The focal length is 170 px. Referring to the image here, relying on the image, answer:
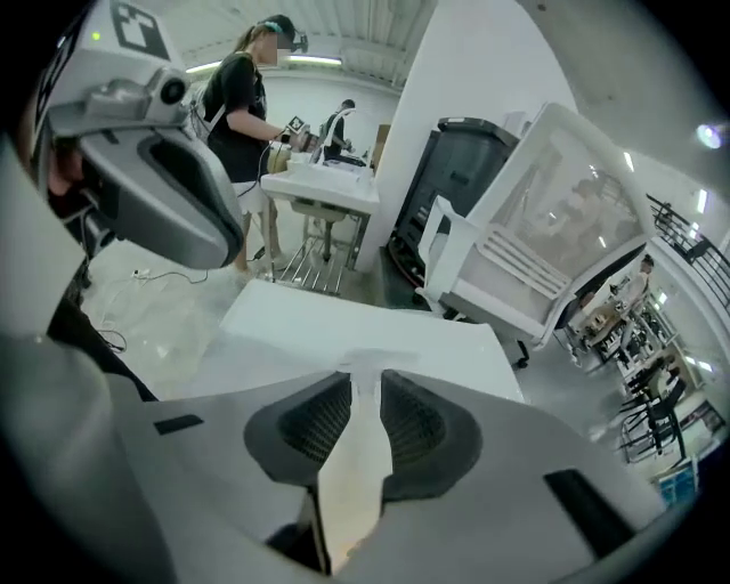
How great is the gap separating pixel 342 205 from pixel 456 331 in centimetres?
57.8

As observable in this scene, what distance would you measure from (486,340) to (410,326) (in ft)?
0.481

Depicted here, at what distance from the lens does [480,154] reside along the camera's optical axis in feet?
2.117

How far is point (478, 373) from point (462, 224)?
349mm

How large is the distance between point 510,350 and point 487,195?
1.135m

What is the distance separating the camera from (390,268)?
1224 mm

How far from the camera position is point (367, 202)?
0.616m

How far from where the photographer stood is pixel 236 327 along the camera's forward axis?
0.526 feet

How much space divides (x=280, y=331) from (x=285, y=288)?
0.066 metres

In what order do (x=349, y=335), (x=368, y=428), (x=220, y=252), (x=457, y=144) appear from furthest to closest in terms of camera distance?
(x=457, y=144) → (x=349, y=335) → (x=368, y=428) → (x=220, y=252)

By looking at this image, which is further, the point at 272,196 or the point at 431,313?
the point at 431,313

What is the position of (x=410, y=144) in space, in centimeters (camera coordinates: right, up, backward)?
(29.7, 97.9, -97.1)

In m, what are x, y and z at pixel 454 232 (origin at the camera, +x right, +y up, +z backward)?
(0.228, 0.143, -0.412)

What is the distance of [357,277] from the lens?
1412 mm

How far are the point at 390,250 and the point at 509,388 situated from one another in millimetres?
1209

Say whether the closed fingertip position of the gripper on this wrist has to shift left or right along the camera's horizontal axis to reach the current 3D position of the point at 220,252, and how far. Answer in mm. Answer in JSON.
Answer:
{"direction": "left", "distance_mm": 62}

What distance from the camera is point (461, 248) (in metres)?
0.405

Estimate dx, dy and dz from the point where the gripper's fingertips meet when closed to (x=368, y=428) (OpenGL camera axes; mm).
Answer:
(9, -83, -33)

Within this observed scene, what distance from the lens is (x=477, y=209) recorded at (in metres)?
0.357

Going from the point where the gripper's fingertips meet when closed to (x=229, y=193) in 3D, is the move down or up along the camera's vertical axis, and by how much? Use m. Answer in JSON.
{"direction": "up", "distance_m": 0.110}

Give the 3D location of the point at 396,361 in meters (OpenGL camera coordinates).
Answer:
(0.036, -0.090, -0.199)

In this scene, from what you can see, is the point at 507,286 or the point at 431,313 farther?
the point at 431,313

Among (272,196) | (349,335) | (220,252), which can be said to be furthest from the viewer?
(272,196)

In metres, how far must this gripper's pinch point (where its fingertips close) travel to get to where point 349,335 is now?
0.099

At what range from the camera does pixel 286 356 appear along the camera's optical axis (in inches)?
6.38

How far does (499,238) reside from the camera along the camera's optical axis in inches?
14.54

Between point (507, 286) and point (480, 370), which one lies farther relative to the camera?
point (507, 286)
